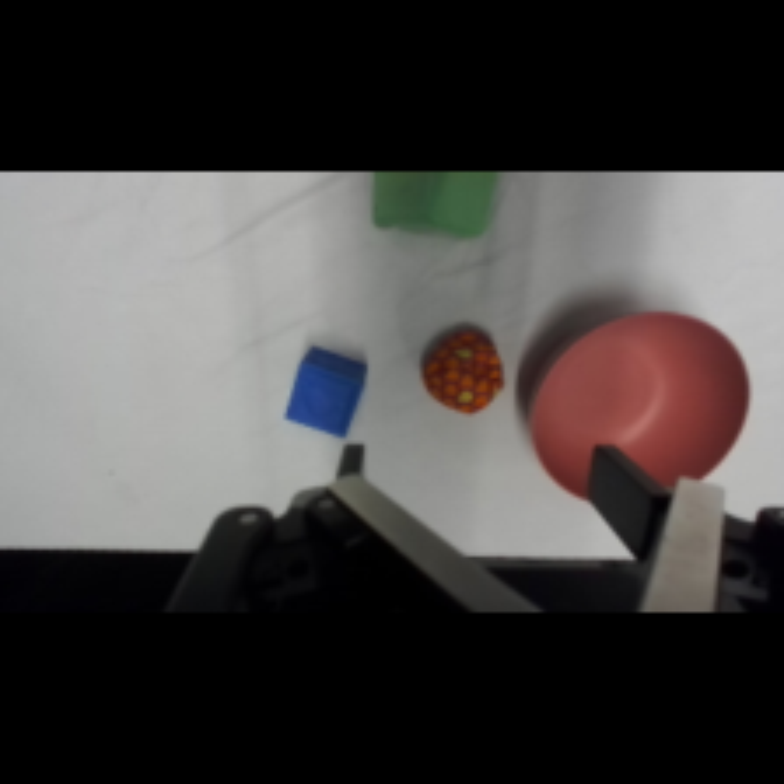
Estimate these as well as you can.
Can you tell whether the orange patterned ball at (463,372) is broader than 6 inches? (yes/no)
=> no
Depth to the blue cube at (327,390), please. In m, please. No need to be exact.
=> 0.36 metres
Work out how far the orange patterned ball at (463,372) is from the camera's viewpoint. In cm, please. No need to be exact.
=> 35 centimetres
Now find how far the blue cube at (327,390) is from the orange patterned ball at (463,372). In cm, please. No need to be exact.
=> 12 centimetres
